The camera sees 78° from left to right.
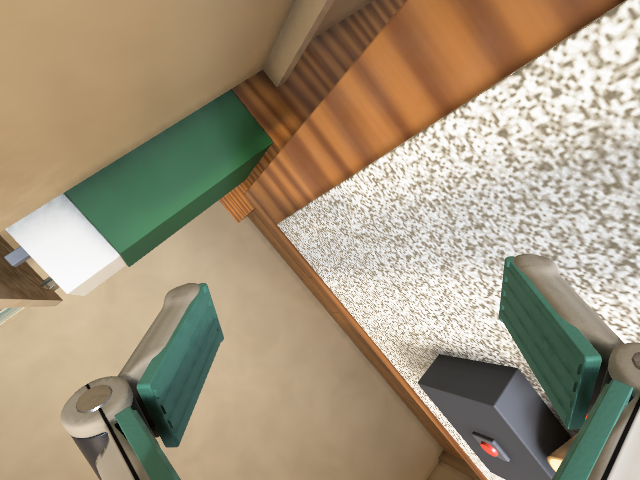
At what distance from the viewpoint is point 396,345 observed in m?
0.583

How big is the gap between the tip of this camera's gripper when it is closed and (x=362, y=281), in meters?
0.390

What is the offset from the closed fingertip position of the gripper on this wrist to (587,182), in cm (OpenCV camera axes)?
(13.7, -5.2, 8.5)

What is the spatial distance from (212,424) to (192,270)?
1.120 meters

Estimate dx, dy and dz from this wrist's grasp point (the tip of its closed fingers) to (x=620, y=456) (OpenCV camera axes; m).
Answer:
(0.040, 0.017, -0.067)

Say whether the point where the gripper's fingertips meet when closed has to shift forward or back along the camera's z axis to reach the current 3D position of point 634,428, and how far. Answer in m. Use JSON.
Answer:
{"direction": "back", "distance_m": 0.062}

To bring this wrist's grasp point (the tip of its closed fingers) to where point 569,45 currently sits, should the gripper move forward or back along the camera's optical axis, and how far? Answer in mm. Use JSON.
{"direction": "forward", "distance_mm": 48}

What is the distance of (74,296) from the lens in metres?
2.625

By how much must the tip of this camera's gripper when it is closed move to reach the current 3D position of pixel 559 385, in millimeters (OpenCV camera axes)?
(47, 16, -38)

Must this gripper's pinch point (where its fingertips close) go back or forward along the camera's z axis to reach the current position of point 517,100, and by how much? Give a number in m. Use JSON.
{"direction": "forward", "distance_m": 0.082}

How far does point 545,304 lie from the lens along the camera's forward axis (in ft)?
0.334

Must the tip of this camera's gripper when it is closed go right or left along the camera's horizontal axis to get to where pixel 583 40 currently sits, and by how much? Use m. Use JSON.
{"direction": "right", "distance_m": 0.107}

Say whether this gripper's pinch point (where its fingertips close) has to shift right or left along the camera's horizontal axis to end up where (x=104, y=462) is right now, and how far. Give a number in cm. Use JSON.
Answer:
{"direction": "left", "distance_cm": 5.9}

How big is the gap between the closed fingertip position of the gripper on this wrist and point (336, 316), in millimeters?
3149

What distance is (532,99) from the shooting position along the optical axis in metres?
0.211

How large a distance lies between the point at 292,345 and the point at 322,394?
47.4 cm

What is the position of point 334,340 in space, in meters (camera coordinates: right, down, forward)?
(0.121, 0.841, 3.297)

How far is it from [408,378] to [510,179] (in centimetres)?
46.9

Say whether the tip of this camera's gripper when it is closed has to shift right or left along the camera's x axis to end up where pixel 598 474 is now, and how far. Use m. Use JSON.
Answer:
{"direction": "right", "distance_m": 0.034}

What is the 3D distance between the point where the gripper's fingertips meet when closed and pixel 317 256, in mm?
441
